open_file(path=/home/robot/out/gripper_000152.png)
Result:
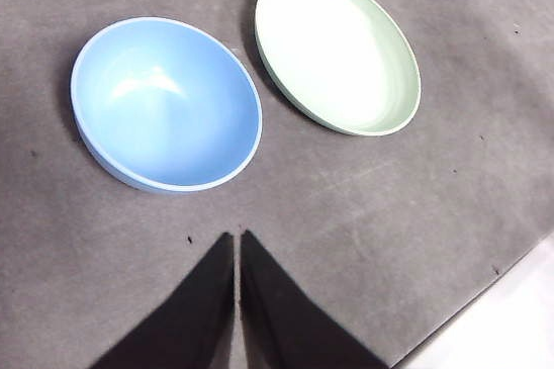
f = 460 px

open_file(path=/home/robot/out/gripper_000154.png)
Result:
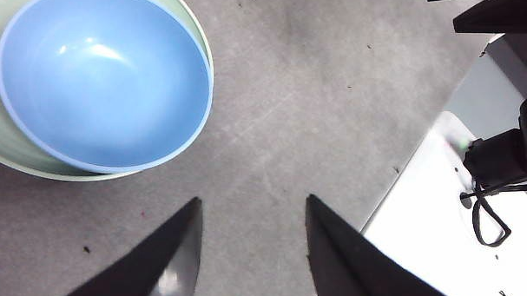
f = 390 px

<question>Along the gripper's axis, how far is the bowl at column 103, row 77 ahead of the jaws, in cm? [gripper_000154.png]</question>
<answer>19.2 centimeters</answer>
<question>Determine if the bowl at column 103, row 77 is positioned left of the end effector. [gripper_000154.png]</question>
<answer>yep</answer>
